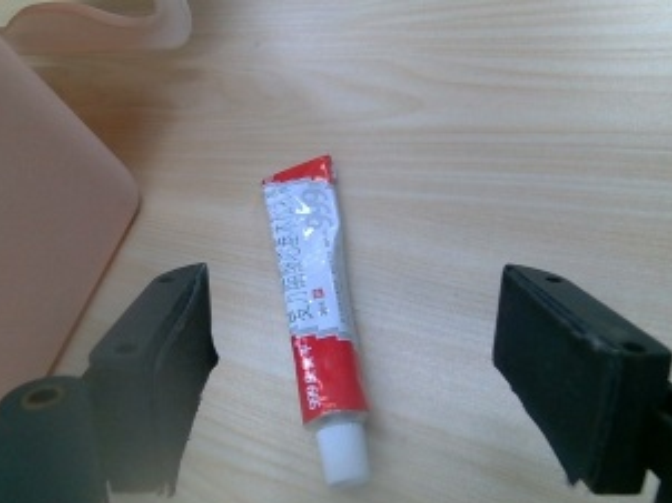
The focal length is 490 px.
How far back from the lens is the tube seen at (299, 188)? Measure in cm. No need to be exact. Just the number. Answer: 20
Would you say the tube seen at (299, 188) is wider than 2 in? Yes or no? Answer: no
